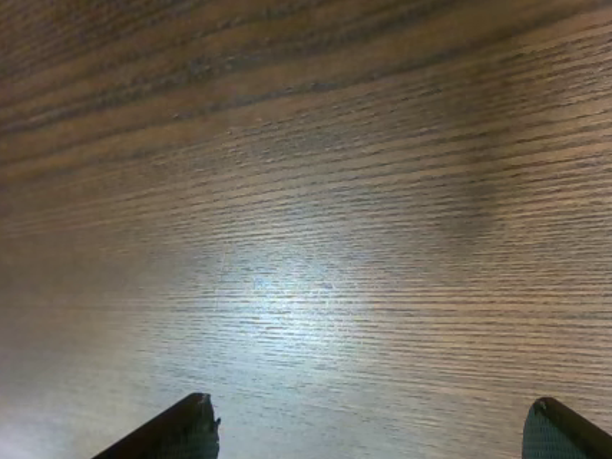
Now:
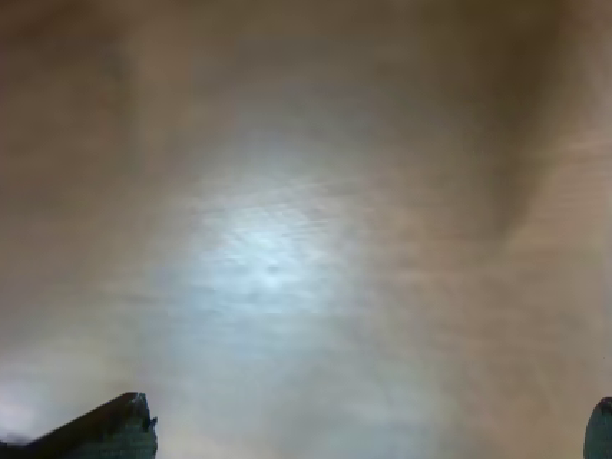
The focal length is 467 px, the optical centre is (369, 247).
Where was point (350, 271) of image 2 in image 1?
[390, 374]
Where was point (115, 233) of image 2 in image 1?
[174, 311]
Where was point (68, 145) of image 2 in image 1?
[147, 235]
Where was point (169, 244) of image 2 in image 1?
[223, 328]
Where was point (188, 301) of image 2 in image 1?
[231, 379]
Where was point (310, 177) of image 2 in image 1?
[365, 291]
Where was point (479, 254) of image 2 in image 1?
[512, 374]
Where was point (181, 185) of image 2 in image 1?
[244, 281]
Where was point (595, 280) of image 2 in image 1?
out of view
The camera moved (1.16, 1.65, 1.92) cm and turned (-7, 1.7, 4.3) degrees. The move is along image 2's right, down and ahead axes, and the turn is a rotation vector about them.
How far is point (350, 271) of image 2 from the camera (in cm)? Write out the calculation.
In image 1: (390, 374)
Lens distortion: small
With the camera's turn undone = (390, 374) rotated by (7, -1.7, -4.3) degrees = (383, 313)
Parallax in y = 313 − 271 = 42 px
Pixels from centre = 313 − 247 = 66 px
Depth = (focal length × move down − pixels from centre × move ahead) / parallax = (467 × 1.65 − 66 × 1.92) / 42 = (770.55 − 126.72) / 42 = 643.83 / 42 = 15.3 cm
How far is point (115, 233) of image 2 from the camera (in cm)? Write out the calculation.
In image 1: (174, 311)
Lens distortion: small
With the camera's turn undone = (174, 311) rotated by (7, -1.7, -4.3) degrees = (163, 269)
Parallax in x = 163 − 115 = 48 px
Pixels from centre = 163 − 369 = -206 px
Depth = (focal length × move right − pixels from centre × move ahead) / parallax = (467 × 1.16 − (-206) × 1.92) / 48 = (541.72 − (-395.52)) / 48 = 937.24 / 48 = 19.5 cm
